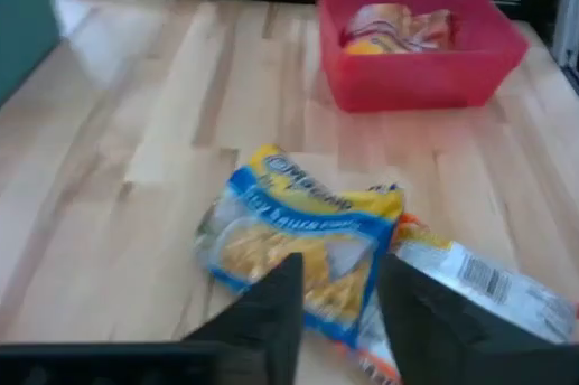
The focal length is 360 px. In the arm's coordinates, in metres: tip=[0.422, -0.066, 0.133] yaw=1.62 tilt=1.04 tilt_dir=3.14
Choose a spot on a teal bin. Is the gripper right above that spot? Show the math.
Teal bin: pixel (3, 35)
Where the gripper would land: (308, 382)
Error right in the picture ≈ -0.275 m
Error up in the picture ≈ 0.265 m
Picture right, in the arm's axes = (cos(yaw), sin(yaw)) = (cos(1.62), sin(1.62)) = (-0.049, 0.999)
Picture up, in the arm's axes = (-sin(yaw), cos(yaw)) = (-0.999, -0.049)
Move = error right × picture right + error up × picture up = -0.275 × (-0.049, 0.999) + 0.265 × (-0.999, -0.049) = (-0.251, -0.288) m
Target = tip + move = (0.422, -0.066) + (-0.251, -0.288) = (0.171, -0.354) m
Length of the move = √((-0.251)² + (-0.288)²) = 0.382 m
Lined up (within 0.02 m)? 0.382 ≥ 0.02, so no
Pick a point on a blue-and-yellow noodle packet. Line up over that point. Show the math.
Blue-and-yellow noodle packet: pixel (277, 216)
Where the gripper would land: (308, 382)
Error right in the picture ≈ -0.023 m
Error up in the picture ≈ 0.087 m
Picture right, in the arm's axes = (cos(yaw), sin(yaw)) = (cos(1.62), sin(1.62)) = (-0.049, 0.999)
Picture up, in the arm's axes = (-sin(yaw), cos(yaw)) = (-0.999, -0.049)
Move = error right × picture right + error up × picture up = -0.023 × (-0.049, 0.999) + 0.087 × (-0.999, -0.049) = (-0.086, -0.027) m
Target = tip + move = (0.422, -0.066) + (-0.086, -0.027) = (0.336, -0.093) m
Length of the move = √((-0.086)² + (-0.027)²) = 0.090 m
Already lined up (within 0.02 m)? 0.090 ≥ 0.02, so no
